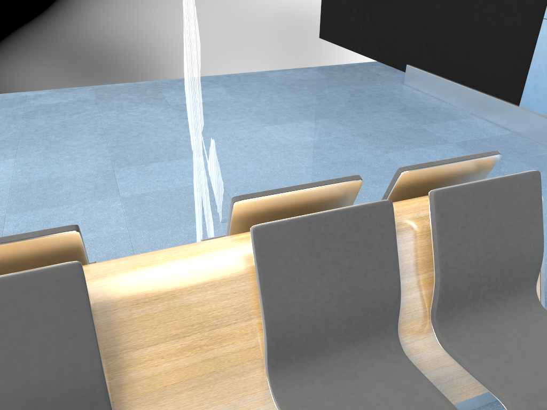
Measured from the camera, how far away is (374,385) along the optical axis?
1528 mm

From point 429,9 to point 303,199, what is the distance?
527cm

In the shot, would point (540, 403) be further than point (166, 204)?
No

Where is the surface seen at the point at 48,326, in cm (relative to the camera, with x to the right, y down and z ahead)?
(-58, 32, 123)

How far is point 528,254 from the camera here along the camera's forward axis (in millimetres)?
1793

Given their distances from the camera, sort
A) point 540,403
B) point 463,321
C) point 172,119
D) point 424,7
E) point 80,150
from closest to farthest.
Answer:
point 540,403 → point 463,321 → point 80,150 → point 172,119 → point 424,7

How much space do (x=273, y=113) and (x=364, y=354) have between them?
146 inches

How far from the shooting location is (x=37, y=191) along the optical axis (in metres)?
3.45

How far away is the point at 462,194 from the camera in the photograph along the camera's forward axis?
165 cm

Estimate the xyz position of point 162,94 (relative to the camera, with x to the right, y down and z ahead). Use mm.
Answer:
(-1309, -1296, 5566)

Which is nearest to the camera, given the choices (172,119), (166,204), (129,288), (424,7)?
(129,288)

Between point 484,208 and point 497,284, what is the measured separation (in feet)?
1.03

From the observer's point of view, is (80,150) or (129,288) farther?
(80,150)

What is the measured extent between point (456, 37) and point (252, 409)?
5.34 meters

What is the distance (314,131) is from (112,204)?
83.4 inches

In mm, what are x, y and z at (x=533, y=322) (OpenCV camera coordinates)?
(985, 445, 1791)

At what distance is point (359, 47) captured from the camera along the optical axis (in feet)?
24.9

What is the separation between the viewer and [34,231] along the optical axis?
136cm

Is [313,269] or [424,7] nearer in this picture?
[313,269]

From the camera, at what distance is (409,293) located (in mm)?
1709

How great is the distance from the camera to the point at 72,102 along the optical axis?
5264 mm

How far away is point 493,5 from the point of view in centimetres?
505

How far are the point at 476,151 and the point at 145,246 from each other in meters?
2.99
